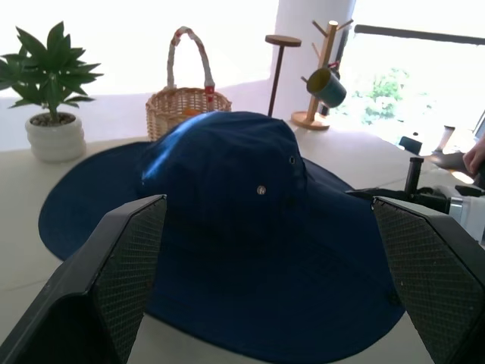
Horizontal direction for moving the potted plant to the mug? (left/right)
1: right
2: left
1
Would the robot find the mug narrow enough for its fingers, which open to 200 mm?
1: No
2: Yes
2
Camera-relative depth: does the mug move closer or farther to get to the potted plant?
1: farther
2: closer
2
